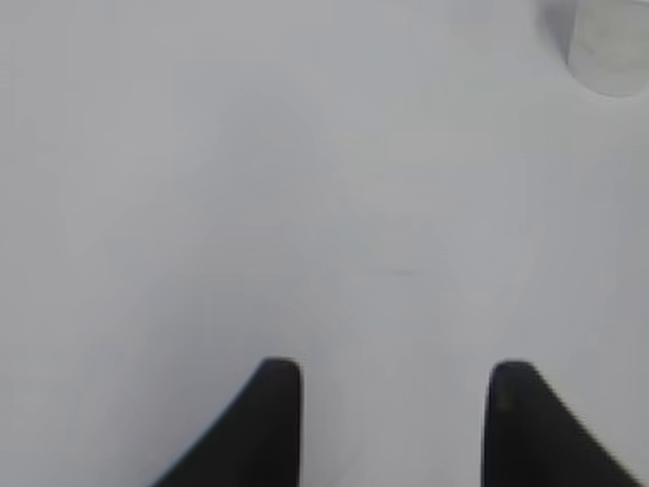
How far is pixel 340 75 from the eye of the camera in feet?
1.61

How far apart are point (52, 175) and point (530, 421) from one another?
392mm

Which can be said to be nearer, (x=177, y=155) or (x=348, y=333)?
(x=348, y=333)

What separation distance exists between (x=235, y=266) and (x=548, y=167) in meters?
0.18

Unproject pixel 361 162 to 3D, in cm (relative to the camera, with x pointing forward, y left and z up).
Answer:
(45.1, -2.1, 4.5)

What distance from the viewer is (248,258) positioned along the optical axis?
16.34 inches

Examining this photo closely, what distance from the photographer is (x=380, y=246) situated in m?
0.42

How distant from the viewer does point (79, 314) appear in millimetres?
398

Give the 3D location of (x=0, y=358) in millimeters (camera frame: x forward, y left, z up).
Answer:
(385, 144, -50)

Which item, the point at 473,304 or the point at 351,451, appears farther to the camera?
the point at 473,304

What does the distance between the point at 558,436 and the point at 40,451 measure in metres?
0.31

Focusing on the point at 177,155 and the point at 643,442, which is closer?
the point at 643,442

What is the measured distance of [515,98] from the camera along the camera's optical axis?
47.9 cm

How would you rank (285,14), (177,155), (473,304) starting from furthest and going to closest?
1. (285,14)
2. (177,155)
3. (473,304)

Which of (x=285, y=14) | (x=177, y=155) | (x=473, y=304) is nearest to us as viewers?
(x=473, y=304)

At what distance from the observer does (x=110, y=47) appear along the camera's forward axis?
504 mm

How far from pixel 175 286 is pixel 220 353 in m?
0.04

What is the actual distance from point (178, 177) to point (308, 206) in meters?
0.07

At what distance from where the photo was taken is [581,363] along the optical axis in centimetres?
37.8

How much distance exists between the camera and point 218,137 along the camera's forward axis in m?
0.46

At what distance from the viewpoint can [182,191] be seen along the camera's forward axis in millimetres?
440

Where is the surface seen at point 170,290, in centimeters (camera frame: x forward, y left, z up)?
(40.5, 7.4, -2.2)

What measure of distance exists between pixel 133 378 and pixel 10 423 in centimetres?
5.2
